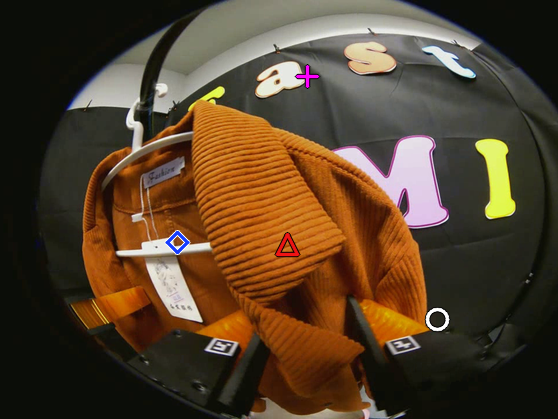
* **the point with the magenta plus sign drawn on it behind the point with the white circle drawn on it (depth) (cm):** 18.7
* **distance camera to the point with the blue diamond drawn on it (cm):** 12.9
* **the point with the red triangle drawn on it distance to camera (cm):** 7.2
